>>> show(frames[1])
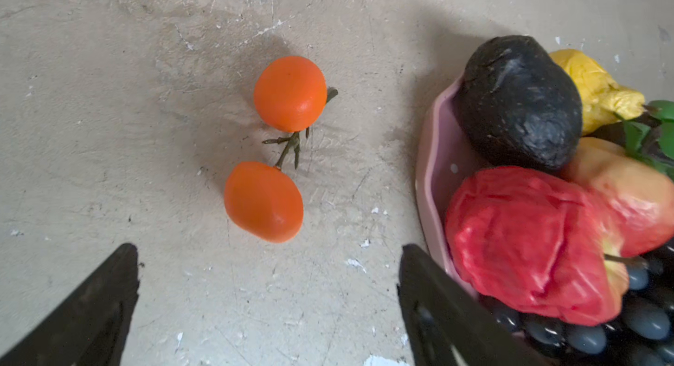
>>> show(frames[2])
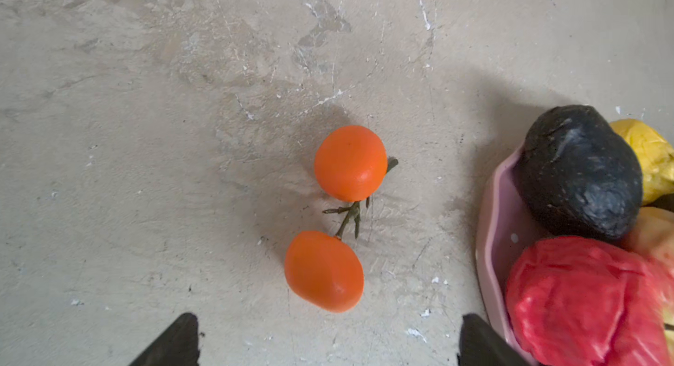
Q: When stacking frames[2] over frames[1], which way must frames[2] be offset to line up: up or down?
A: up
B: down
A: A
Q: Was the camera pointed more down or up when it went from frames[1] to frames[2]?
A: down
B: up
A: B
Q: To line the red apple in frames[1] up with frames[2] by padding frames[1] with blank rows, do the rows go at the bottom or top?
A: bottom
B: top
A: B
